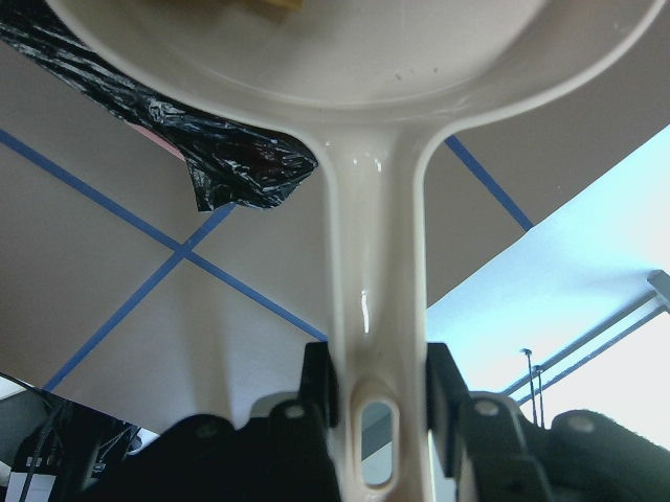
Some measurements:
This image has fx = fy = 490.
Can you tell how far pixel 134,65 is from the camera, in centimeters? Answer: 14.6 cm
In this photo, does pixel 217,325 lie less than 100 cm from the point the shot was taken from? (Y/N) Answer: Y
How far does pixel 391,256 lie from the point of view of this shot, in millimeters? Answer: 150 mm
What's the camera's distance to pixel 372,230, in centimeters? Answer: 15.0 cm
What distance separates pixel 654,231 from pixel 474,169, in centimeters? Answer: 152.7 cm
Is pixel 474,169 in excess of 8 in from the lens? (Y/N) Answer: Y
